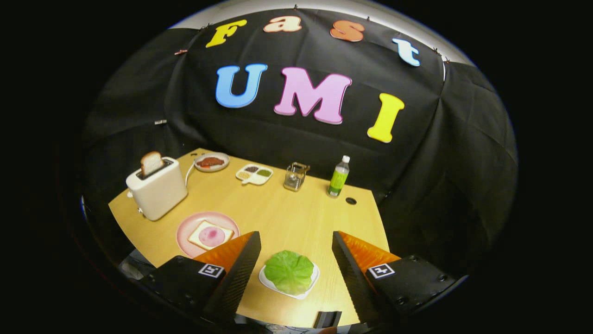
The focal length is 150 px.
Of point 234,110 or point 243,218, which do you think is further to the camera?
point 234,110

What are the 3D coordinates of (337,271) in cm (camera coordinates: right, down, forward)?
(9.8, 30.9, 32.4)

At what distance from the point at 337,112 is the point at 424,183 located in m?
0.697

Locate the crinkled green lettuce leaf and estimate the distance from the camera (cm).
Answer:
(289, 271), 29.6 cm

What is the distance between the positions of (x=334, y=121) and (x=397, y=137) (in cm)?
38.2

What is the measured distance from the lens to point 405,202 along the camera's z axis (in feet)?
2.632

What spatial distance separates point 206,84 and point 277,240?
1.053m

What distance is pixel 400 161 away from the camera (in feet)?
2.615

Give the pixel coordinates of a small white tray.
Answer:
(302, 295)

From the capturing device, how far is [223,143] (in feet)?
2.917

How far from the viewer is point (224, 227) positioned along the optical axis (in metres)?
0.391

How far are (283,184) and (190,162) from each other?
58.7 centimetres

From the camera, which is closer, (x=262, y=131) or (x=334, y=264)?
(x=334, y=264)

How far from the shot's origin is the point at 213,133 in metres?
0.858

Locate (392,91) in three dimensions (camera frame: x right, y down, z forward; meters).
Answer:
(0.483, -0.495, 0.579)

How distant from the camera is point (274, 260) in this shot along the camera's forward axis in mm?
324

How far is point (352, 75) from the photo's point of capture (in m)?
0.575

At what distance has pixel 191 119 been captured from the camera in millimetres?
812

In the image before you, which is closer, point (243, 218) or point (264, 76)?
point (243, 218)
